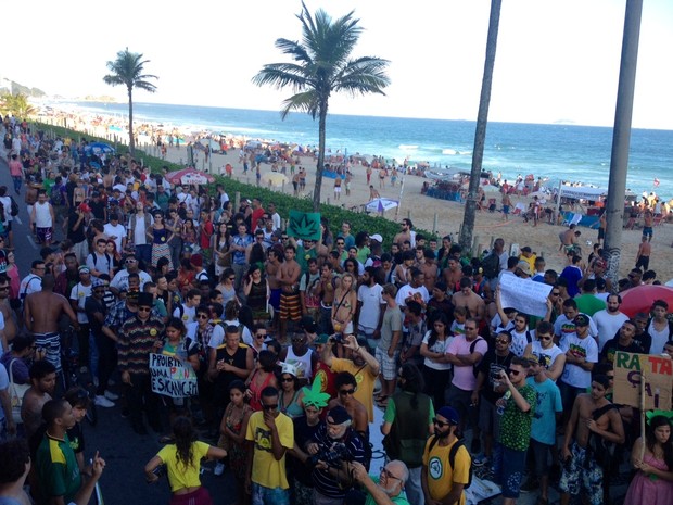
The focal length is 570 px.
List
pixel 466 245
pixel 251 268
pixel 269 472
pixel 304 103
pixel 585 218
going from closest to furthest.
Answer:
1. pixel 269 472
2. pixel 251 268
3. pixel 466 245
4. pixel 304 103
5. pixel 585 218

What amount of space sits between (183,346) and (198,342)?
267mm

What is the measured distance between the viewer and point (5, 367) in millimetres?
6008

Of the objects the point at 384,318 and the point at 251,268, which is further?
the point at 251,268

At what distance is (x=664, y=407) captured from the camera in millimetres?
5270

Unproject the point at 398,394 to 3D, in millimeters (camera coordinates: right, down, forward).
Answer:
(593, 1351, 5461)

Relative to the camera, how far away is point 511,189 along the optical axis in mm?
44844

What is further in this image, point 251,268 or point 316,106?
point 316,106

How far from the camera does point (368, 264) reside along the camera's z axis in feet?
35.9

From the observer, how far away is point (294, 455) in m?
5.16

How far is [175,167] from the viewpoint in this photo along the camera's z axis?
30672 mm

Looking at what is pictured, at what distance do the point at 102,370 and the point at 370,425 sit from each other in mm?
3840

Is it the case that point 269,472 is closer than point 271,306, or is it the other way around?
point 269,472

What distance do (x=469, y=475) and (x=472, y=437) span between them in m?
2.87

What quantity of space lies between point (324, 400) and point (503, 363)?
2.61 m

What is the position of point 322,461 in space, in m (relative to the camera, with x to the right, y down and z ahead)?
(-0.11, 1.72, 4.74)

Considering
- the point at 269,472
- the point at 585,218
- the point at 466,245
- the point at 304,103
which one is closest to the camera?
the point at 269,472

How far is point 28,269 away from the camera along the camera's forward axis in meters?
13.3

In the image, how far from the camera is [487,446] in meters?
7.16

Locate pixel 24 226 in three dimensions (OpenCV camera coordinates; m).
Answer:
(-9.69, -0.81, 17.84)

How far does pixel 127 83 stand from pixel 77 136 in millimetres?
9333

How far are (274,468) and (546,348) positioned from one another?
3486mm

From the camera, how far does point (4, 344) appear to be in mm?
6871
